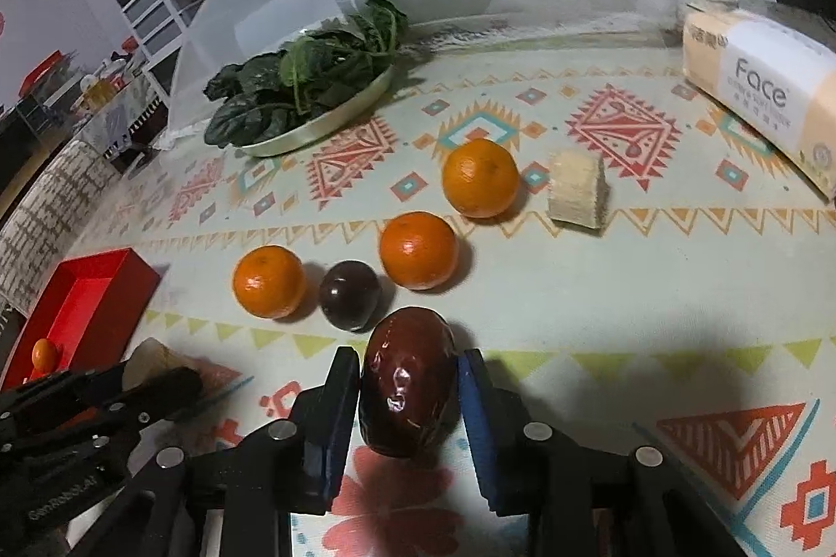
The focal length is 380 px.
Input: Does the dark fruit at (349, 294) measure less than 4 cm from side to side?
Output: yes
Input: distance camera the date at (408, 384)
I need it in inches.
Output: It's 4.2 in away.
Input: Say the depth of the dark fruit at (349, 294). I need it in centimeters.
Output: About 14.8 cm.
